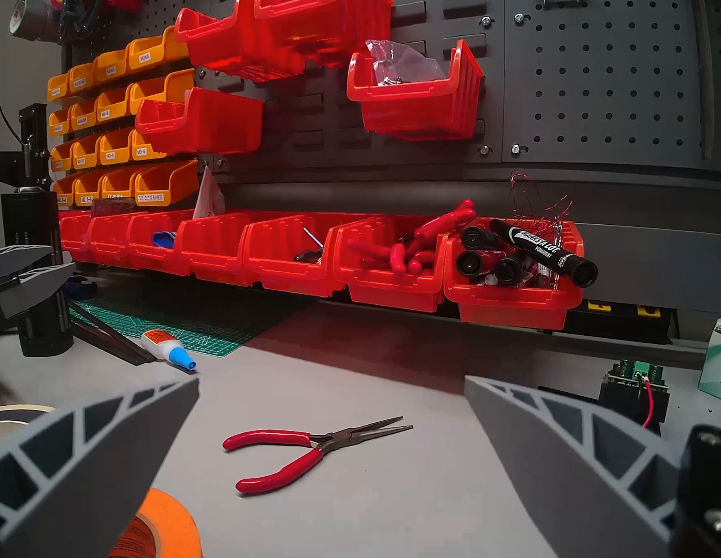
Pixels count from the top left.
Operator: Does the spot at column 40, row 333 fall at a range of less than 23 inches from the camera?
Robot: Yes.
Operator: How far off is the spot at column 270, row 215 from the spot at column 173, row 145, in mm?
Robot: 162 millimeters.
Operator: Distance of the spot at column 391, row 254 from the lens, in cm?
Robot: 37.4 centimeters.
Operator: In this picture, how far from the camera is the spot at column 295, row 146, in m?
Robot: 0.574 meters.
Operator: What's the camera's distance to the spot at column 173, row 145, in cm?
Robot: 49.4 centimeters.
